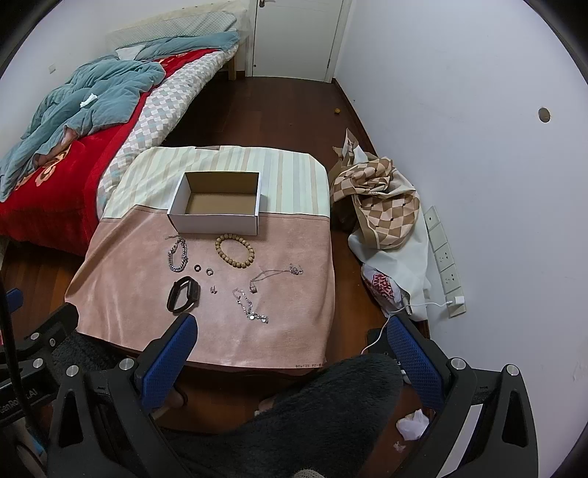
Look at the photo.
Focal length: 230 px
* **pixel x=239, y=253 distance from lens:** 17.6 inches
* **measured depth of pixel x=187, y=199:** 18.9 inches
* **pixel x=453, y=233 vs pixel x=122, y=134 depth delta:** 5.6 inches
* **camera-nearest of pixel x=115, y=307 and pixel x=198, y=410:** pixel x=115, y=307
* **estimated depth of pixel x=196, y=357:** 13.4 inches
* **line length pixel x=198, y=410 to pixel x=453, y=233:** 44.7 inches
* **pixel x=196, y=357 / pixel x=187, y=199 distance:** 13.6 inches
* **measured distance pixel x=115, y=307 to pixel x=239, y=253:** 11.6 inches
